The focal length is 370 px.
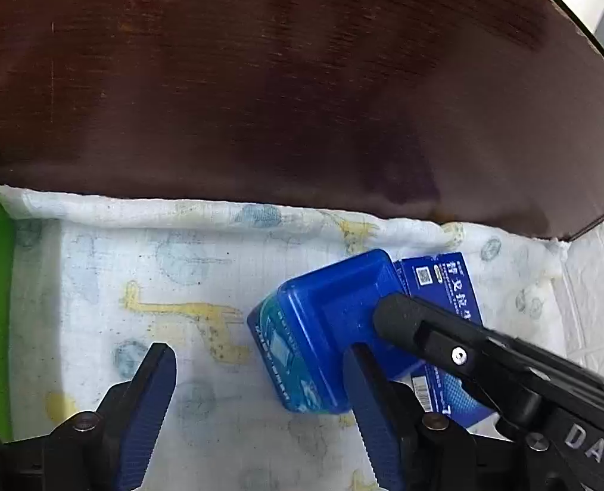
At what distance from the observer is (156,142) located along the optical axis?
0.439 feet

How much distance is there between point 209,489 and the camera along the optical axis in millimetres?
137

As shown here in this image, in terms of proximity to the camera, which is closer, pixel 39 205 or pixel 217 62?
pixel 217 62

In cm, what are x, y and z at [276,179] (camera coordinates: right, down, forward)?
(-1.2, -3.1, 17.3)

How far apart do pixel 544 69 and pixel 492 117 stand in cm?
3.7

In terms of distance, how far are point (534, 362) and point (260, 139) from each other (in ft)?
0.421

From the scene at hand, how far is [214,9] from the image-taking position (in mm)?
87

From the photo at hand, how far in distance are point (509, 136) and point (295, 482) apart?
204mm

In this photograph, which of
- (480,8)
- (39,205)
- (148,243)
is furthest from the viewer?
(148,243)

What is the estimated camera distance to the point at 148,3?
80 millimetres

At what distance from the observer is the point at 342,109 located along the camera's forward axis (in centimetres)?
13.6

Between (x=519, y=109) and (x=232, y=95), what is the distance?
0.430 feet

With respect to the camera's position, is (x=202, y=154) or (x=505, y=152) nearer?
(x=202, y=154)

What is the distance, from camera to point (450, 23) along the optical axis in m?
0.101

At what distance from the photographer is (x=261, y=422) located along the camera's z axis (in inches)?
6.29

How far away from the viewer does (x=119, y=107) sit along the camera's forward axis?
11.2cm

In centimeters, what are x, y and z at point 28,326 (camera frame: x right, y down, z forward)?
(-12.3, 3.7, 13.0)

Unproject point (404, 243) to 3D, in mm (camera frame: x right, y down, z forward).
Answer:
(63, -1, 221)

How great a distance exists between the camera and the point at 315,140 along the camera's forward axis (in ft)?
0.498

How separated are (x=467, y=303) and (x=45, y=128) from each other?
0.235 meters

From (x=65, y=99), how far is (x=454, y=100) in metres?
0.151

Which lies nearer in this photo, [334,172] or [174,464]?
[174,464]

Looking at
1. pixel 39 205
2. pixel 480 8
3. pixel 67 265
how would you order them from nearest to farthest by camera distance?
1. pixel 480 8
2. pixel 39 205
3. pixel 67 265
